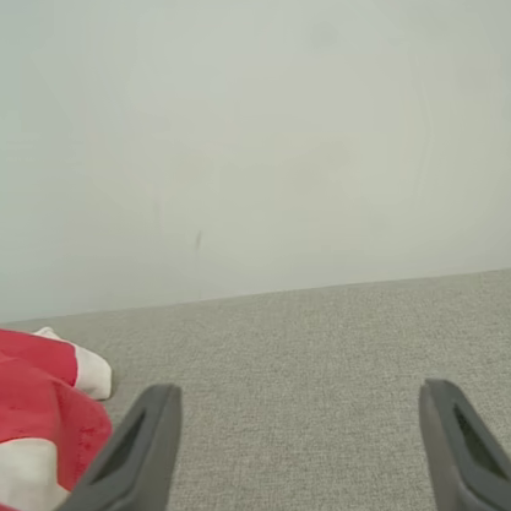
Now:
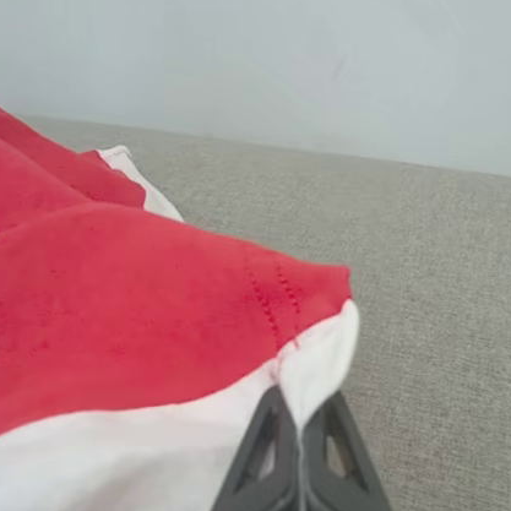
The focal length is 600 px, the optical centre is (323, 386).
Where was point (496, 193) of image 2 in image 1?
[326, 296]
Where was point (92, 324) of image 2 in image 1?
[64, 410]
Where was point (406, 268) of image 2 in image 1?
[268, 354]
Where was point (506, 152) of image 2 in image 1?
[341, 271]
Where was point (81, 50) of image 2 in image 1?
out of view
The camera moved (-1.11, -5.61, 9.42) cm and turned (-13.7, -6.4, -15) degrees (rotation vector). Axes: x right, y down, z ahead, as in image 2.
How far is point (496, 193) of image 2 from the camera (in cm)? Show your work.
Match in image 1: (326, 296)
Lens distortion: small
Without the rotation = (326, 296) rotated by (13.7, 6.4, 15) degrees = (440, 154)
Parallax in x = 440 − 496 = -56 px
Pixels from centre = 440 − 323 = 117 px
Depth = (focal length × move right − pixels from centre × move ahead) ÷ parallax = (600 × (-1.11) − 117 × 9.42) ÷ (-56) = (-666 − 1102.14) ÷ (-56) = -1768.14 ÷ (-56) = 31.6 cm
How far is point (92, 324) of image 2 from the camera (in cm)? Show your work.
Match in image 1: (64, 410)
Lens distortion: small
Without the rotation = (64, 410) rotated by (13.7, 6.4, 15) degrees = (154, 209)
Parallax in y = 209 − 324 = -115 px
Pixels from centre = 209 − 386 = -177 px
Depth = (focal length × move down − pixels from centre × move ahead) ÷ parallax = (600 × (-5.61) − (-177) × 9.42) ÷ (-115) = (-3366 − (-1667.34)) ÷ (-115) = -1698.66 ÷ (-115) = 14.8 cm
